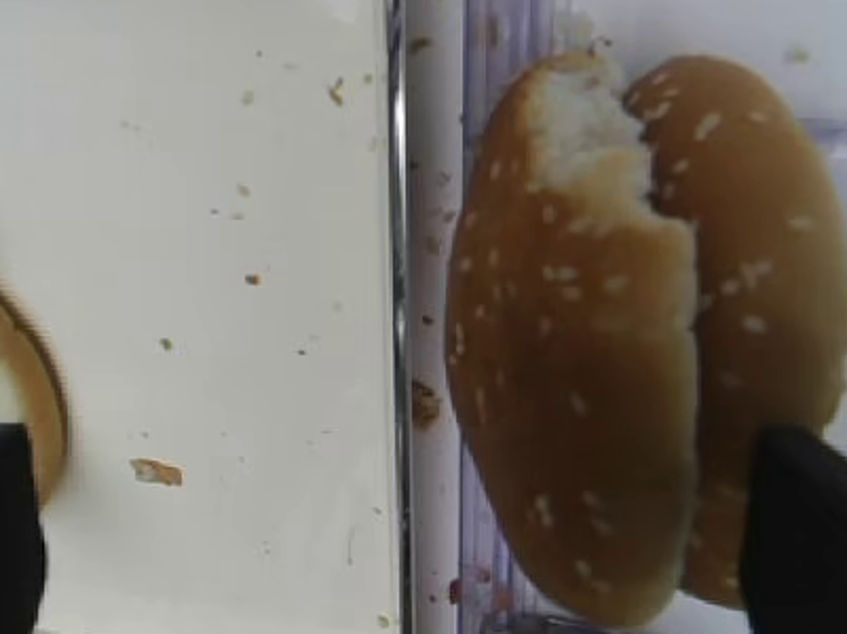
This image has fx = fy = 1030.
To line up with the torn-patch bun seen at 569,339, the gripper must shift right.
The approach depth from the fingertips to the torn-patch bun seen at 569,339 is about 1.1 centimeters.
